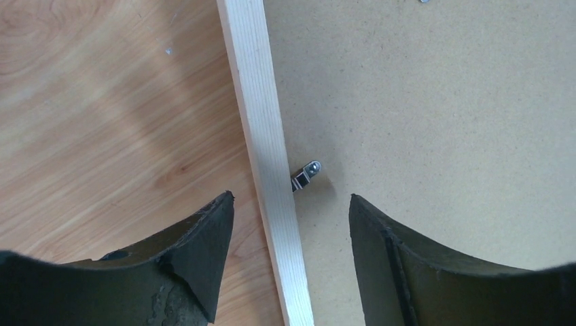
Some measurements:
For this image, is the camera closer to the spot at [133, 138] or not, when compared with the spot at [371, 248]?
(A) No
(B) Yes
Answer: A
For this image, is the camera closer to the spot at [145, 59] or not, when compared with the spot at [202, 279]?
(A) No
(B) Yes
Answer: A
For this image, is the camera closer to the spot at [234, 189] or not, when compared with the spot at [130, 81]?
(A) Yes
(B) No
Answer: B
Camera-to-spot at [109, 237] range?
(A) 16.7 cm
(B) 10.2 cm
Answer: A
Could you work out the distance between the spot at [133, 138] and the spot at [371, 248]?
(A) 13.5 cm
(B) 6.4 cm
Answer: A
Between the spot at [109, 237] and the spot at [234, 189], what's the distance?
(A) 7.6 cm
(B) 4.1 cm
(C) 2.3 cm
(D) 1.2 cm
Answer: A
